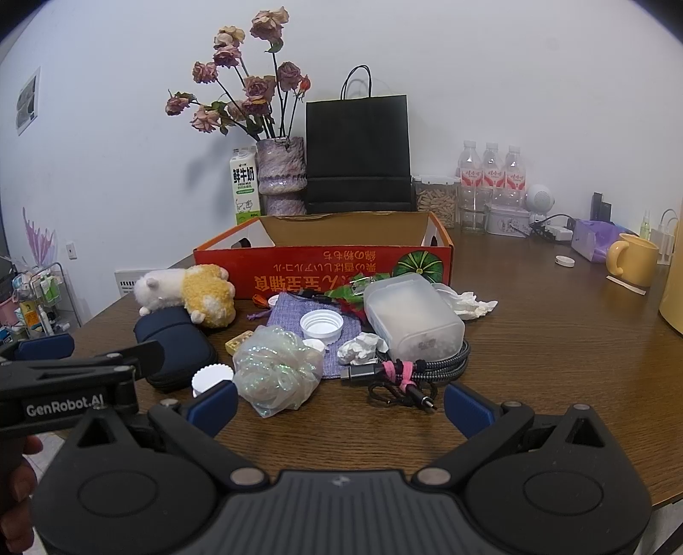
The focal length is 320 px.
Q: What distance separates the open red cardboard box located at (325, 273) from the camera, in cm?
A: Estimated at 37.2 cm.
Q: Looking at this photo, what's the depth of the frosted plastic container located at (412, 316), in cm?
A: It's 25.7 cm away.
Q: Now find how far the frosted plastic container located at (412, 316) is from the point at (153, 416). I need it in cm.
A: Roughly 21.4 cm.
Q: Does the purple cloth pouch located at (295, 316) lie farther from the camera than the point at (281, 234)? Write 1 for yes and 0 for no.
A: 0
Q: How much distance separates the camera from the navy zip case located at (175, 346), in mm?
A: I'd say 263 mm.
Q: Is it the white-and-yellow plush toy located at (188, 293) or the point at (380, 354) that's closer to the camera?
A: The point at (380, 354), by the look of it.
